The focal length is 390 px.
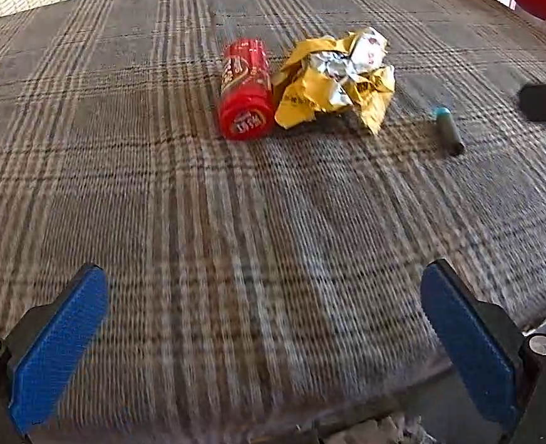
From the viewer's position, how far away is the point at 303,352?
0.508ft

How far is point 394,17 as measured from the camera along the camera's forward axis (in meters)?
0.387

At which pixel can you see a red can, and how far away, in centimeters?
(245, 96), 22.3 centimeters

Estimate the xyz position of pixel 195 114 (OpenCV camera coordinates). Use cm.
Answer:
(-5.4, -7.3, 25.5)

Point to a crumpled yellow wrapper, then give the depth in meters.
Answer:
[335,82], 0.216 meters

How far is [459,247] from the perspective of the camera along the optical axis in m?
0.188

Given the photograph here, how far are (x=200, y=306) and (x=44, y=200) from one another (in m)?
0.117

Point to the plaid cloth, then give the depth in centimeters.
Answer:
[141,192], 20.7 centimeters

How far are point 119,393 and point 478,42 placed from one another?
18.00 inches

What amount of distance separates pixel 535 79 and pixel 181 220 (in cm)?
36.7

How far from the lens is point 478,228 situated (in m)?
0.196

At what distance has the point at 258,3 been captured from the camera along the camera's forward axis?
0.395 metres

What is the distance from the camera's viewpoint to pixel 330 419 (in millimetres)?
151

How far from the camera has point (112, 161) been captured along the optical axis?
0.727 feet

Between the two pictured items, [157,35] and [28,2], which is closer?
[157,35]

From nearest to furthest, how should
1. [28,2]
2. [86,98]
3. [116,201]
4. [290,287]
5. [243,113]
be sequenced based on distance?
1. [290,287]
2. [116,201]
3. [243,113]
4. [86,98]
5. [28,2]

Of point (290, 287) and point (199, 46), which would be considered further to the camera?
point (199, 46)

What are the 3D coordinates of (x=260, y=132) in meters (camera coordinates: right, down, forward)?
(-0.007, -0.055, 0.232)

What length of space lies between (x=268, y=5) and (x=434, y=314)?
0.403 meters

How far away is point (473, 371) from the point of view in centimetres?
7.8
